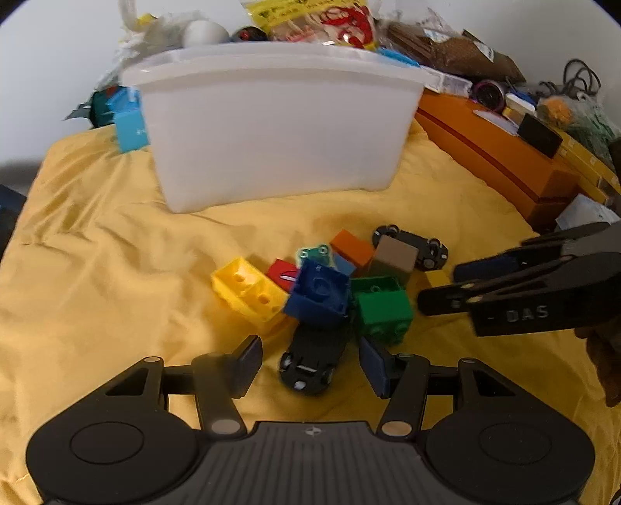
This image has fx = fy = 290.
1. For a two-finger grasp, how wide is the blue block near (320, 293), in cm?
3.3 centimeters
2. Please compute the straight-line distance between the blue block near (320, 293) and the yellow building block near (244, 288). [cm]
5.1 centimeters
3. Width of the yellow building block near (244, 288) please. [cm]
2.9 centimeters
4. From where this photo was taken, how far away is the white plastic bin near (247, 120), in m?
0.200 meters
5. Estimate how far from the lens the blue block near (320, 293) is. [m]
0.167 meters
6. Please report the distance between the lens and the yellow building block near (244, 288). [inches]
7.3 inches
